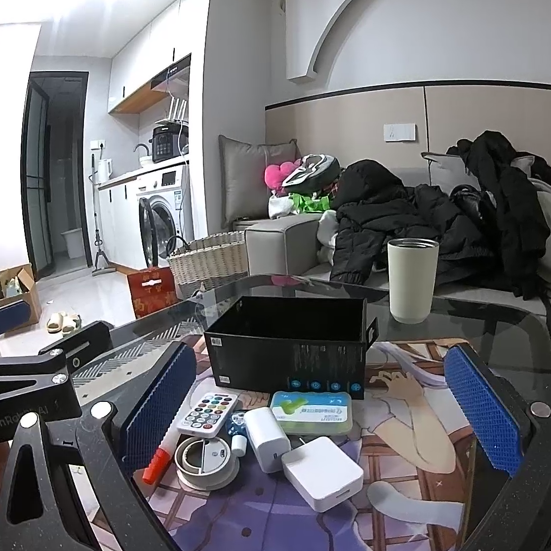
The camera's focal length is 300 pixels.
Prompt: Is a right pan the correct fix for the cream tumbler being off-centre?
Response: yes

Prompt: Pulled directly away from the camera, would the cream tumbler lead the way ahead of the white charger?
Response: yes

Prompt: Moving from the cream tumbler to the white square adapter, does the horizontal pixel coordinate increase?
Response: no

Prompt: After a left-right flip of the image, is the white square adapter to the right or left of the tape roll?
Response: left

